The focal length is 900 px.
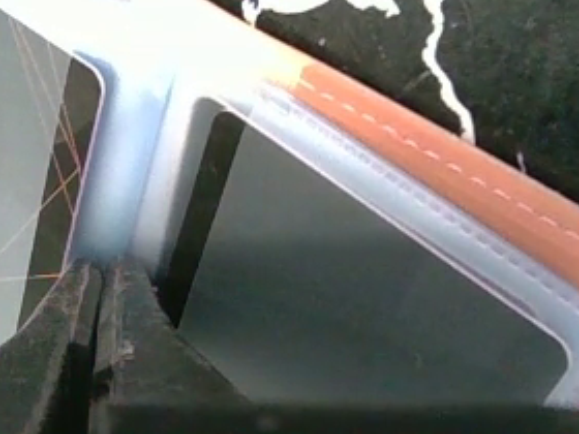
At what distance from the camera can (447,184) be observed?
11.2 centimetres

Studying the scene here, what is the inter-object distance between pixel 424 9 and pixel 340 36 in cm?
1.2

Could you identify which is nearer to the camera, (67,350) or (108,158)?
(67,350)

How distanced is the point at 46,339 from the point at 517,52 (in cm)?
6.3

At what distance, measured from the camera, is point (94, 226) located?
13.6 centimetres

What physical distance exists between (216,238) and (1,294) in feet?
0.15

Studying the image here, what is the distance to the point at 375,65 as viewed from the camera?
11.5 centimetres

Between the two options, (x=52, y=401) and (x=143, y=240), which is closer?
(x=52, y=401)

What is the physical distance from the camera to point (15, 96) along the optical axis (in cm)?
13.3

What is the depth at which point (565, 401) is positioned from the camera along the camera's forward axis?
0.11 metres

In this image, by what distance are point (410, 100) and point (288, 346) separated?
0.04 meters

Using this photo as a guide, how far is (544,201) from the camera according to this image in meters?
0.11

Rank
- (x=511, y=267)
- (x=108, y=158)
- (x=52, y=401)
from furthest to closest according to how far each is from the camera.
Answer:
(x=108, y=158) → (x=511, y=267) → (x=52, y=401)

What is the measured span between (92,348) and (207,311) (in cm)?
3.2

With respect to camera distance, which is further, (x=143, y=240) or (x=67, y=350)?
(x=143, y=240)

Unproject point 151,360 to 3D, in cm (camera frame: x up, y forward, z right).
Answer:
(-1.5, 9.6, -1.5)

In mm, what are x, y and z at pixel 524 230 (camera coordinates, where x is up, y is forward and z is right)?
(-1, 109, 26)

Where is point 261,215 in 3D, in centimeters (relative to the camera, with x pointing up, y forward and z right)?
(0.0, 12.4, -0.4)

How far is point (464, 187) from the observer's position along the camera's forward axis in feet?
0.37

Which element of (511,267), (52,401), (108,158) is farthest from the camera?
(108,158)

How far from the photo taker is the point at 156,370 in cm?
9.4

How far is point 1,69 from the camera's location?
0.13 m
